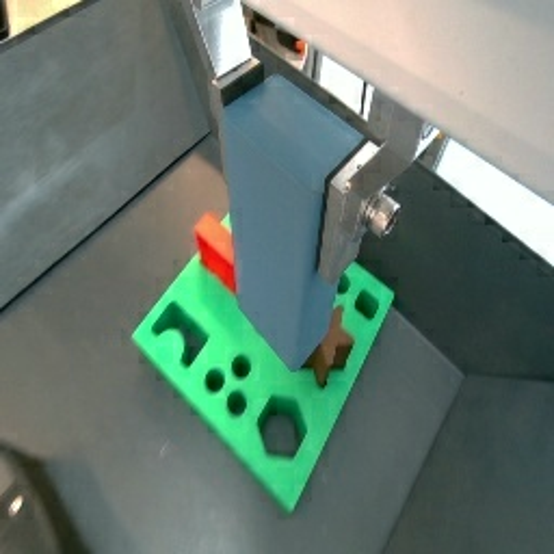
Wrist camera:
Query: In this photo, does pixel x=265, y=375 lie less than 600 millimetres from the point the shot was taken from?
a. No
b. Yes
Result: b.
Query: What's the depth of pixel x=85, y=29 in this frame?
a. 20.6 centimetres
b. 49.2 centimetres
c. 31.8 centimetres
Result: b.
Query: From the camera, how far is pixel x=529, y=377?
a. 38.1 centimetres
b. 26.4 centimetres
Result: a.
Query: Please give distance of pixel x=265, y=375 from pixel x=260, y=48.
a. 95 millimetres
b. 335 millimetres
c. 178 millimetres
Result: b.
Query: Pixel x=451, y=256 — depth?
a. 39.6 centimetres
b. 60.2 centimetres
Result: a.
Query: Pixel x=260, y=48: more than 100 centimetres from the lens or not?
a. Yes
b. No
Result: b.
